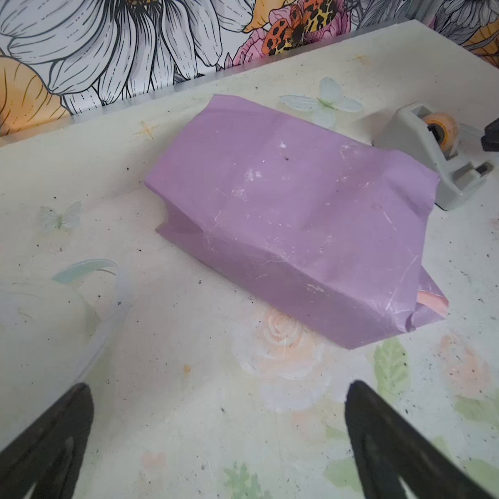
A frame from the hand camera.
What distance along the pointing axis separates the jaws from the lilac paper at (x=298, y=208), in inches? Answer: ~5.3in
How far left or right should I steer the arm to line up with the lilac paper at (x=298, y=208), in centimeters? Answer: right: 6.0cm
